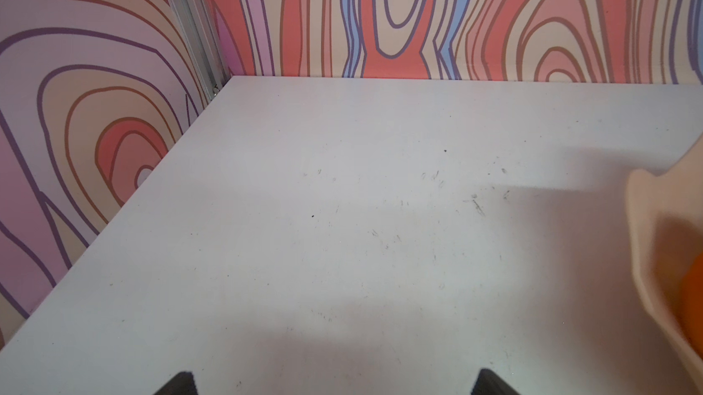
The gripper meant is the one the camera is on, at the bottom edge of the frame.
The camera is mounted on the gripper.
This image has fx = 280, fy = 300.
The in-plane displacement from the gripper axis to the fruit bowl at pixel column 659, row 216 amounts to 18.5cm right and 2.5cm up.
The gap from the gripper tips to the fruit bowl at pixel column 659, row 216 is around 20.2cm.
